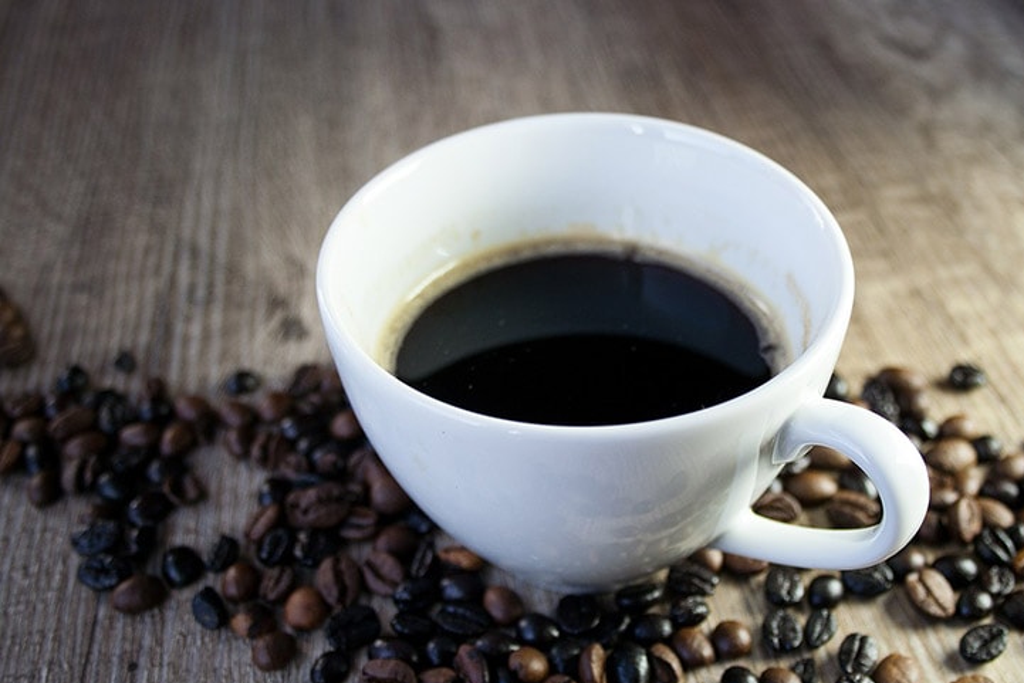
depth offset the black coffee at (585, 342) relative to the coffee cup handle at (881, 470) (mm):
54
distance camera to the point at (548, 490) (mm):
275
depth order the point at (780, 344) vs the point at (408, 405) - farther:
point at (780, 344)
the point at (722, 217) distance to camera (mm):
331
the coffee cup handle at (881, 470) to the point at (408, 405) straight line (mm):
75
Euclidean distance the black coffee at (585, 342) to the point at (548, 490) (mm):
58
